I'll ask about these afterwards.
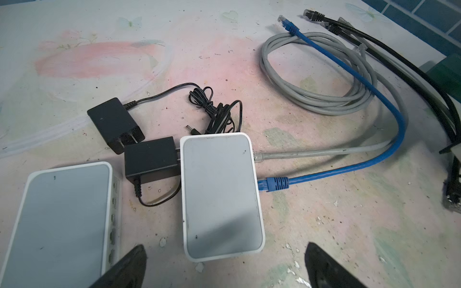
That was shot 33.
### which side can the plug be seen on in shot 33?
left

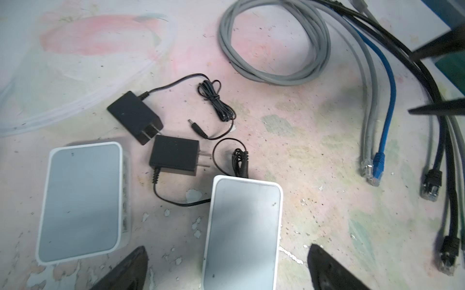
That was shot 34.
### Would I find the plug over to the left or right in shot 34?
left

